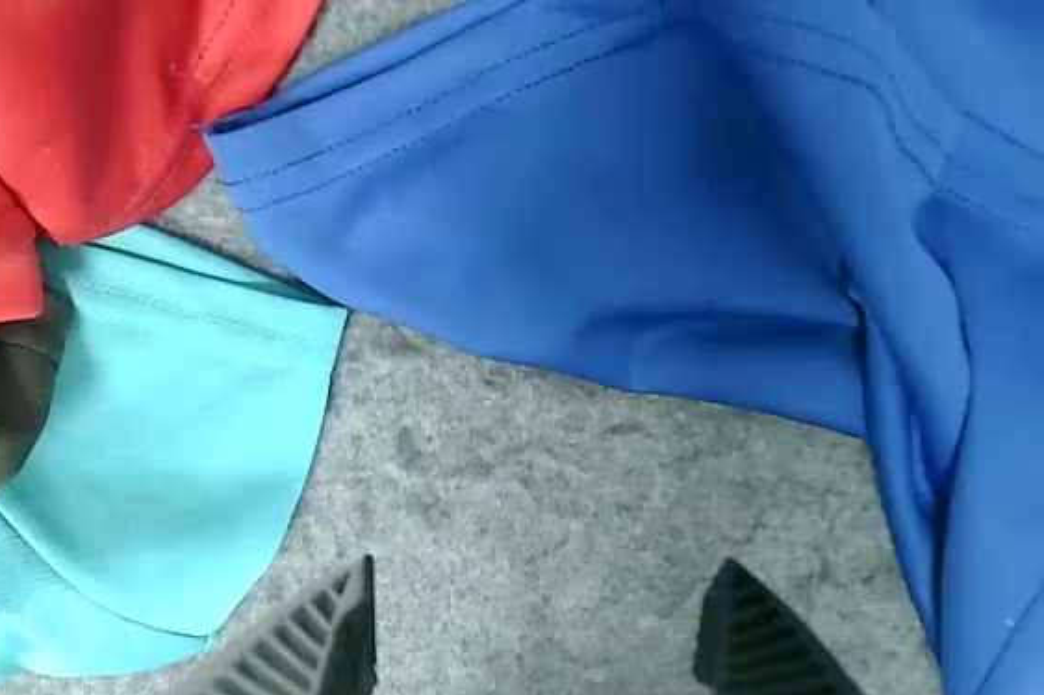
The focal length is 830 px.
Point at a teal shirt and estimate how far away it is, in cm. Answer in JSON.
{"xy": [136, 503], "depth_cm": 21.9}
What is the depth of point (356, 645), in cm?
11.3
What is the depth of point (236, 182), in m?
0.209
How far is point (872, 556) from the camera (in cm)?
24.1
